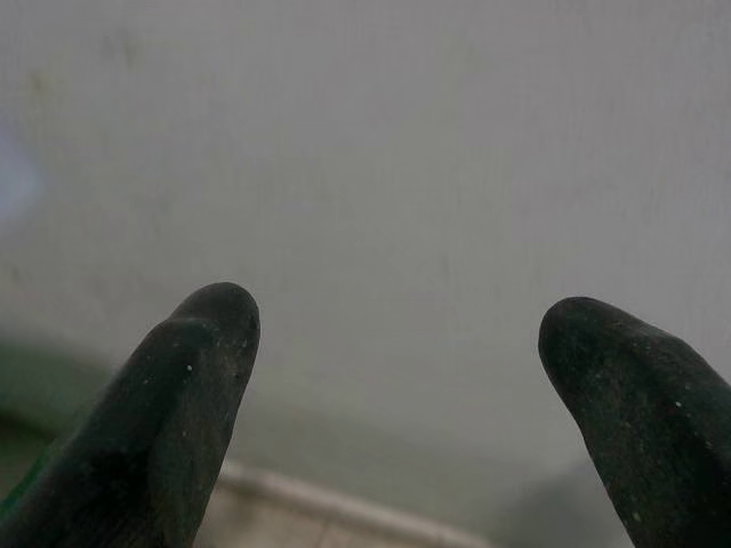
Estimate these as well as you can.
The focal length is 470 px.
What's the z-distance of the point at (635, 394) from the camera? 7.1 cm
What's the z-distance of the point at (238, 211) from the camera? 30.6 cm
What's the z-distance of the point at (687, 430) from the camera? 6.1 cm
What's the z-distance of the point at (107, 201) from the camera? 33.4 cm
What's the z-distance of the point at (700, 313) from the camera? 26.3 cm
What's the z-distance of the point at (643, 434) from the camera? 6.9 cm
